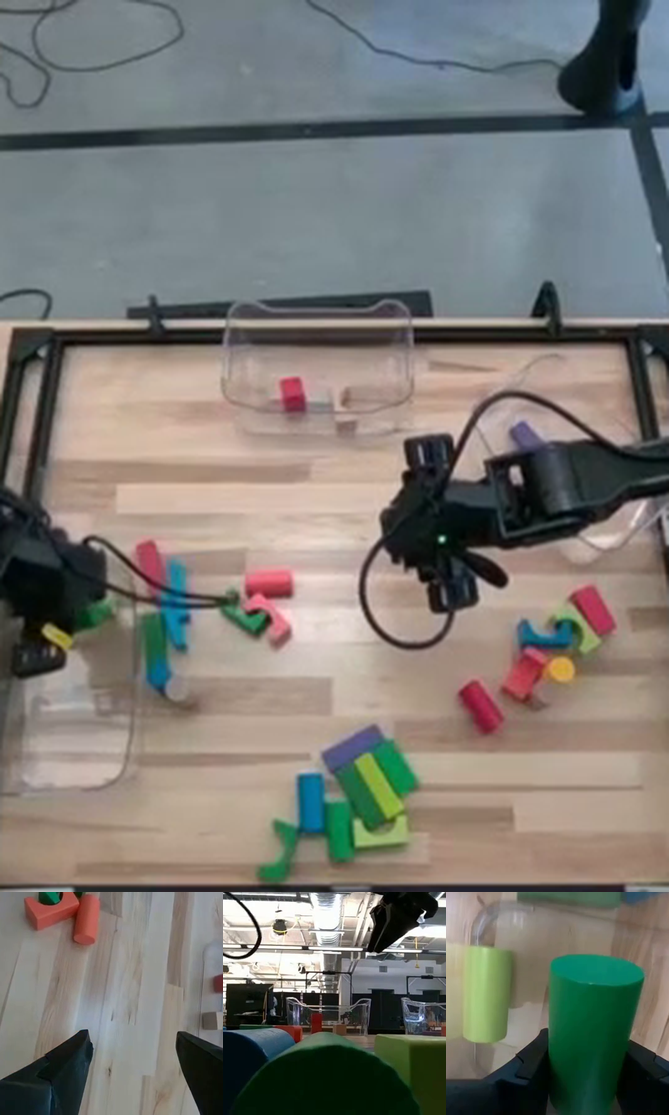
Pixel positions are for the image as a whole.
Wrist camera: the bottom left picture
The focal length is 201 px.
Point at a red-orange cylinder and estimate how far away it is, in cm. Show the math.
Position in the image: (86, 920)
Edge pixels: (75, 917), (98, 921)
Size in pixels = √((98 - 75)² + (921 - 917)²) = 23 px
Physical size ≈ 3.1 cm
Distance = focal length × physical size / size in pixels = 201 × 3.1 / 23 = 27.1 cm
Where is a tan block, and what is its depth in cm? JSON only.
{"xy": [217, 1021], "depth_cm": 31.8}
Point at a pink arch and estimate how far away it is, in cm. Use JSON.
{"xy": [48, 910], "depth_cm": 24.5}
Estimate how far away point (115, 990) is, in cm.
29.6
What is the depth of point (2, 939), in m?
0.25
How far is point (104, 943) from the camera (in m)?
0.30
